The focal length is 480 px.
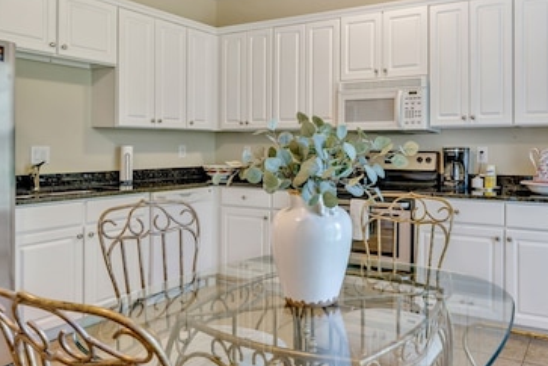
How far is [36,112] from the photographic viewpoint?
355 centimetres

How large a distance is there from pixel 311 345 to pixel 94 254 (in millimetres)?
2302

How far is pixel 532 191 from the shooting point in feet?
9.69

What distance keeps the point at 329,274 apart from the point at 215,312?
1.41 feet

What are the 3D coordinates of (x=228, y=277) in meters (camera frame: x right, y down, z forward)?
(-0.17, 0.39, 2.09)

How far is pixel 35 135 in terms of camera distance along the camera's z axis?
11.6 ft

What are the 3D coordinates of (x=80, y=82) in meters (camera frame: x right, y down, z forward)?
(-1.40, -0.76, 3.79)

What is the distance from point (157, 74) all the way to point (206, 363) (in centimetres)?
290

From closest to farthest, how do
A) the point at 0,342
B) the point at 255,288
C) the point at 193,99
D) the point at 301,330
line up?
the point at 301,330 < the point at 255,288 < the point at 0,342 < the point at 193,99

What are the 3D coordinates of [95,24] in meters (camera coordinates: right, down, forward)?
(-1.21, -1.10, 3.49)

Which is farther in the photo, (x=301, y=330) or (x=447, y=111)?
(x=447, y=111)

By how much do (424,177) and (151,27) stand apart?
95.2 inches

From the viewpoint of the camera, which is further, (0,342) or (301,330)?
(0,342)

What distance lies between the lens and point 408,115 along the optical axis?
3330 millimetres

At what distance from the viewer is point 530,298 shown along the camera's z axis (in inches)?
108

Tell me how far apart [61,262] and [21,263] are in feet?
0.74

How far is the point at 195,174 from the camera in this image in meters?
4.68

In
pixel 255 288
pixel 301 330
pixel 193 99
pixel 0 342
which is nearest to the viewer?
pixel 301 330

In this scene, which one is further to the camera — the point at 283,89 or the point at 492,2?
the point at 283,89

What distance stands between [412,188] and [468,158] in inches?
19.2

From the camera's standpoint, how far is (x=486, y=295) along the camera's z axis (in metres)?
1.70

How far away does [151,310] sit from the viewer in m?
1.76

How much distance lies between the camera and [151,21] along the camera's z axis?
12.6 feet
